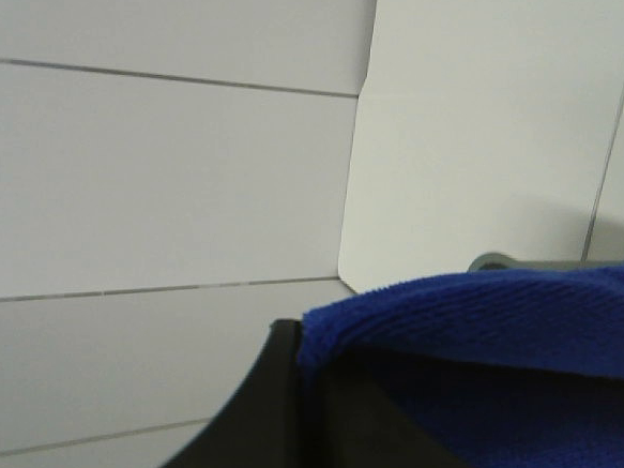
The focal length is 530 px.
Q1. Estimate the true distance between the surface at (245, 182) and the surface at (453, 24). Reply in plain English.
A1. Estimated: 18.6 inches.

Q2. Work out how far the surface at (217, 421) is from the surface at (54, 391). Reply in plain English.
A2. Close to 41.3 inches.

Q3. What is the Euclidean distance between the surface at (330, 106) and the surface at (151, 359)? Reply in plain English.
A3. About 24.2 inches, straight-line.

